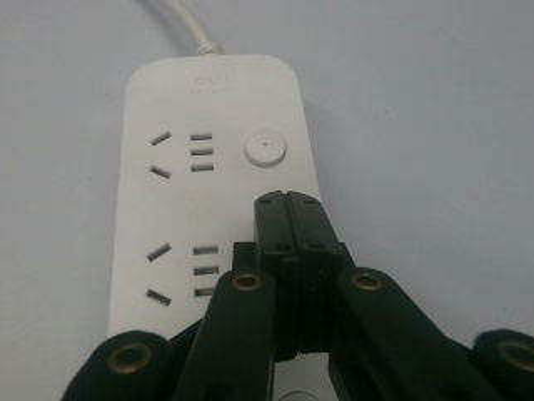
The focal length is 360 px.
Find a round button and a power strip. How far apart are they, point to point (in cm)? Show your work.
Round button: pixel (264, 149), depth ≈ 12.4 cm
Power strip: pixel (214, 192), depth ≈ 11.9 cm
Gap in the image plane ≈ 2.2 cm
Depth gap = 12.4 − 11.9 = 0.5 cm
Total distance = √(gap in the image plane² + depth gap²) = √(2.2² + 0.5²) = 2.3 cm
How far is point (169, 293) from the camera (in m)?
0.10
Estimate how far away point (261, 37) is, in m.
0.19
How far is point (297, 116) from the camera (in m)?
0.13
